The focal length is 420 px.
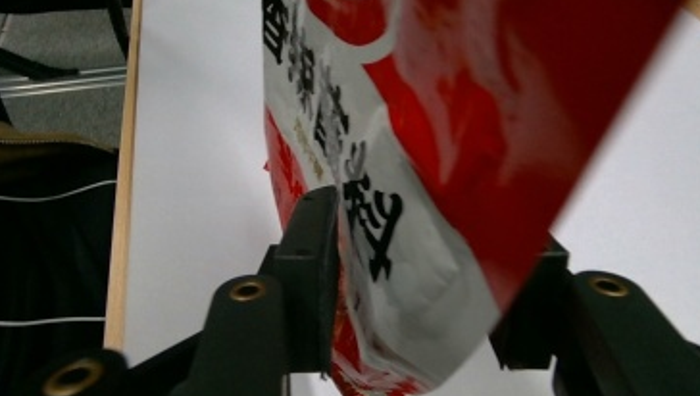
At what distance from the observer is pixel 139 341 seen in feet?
0.677

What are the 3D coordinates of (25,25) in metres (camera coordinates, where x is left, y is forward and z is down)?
(1.142, 1.497, -0.609)

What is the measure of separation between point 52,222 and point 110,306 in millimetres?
155

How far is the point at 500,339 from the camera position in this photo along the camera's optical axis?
0.083 metres

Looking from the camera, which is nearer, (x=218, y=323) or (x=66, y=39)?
(x=218, y=323)

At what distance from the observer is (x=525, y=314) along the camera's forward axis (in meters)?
0.078

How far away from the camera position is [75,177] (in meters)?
0.361

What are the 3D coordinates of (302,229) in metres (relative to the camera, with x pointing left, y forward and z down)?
(0.009, 0.081, 0.006)

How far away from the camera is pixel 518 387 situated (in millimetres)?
196

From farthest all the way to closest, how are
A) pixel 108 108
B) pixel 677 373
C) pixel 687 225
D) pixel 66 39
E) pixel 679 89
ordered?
pixel 66 39, pixel 108 108, pixel 679 89, pixel 687 225, pixel 677 373

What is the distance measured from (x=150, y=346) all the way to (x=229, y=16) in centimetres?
27.7

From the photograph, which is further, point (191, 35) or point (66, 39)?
point (66, 39)

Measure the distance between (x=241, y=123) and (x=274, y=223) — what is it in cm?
8.5

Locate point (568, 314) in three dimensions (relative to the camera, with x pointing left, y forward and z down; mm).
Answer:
(-39, 73, 21)

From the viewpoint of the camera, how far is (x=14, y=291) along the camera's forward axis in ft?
0.899

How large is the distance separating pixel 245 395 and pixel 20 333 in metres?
0.287

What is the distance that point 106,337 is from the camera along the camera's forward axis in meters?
0.212

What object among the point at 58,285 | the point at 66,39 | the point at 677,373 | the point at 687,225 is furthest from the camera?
the point at 66,39

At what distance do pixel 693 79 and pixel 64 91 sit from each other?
1.541 metres

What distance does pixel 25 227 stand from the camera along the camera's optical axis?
31.2 centimetres

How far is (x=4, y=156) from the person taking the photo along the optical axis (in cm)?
32.0

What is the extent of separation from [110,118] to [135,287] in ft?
4.029
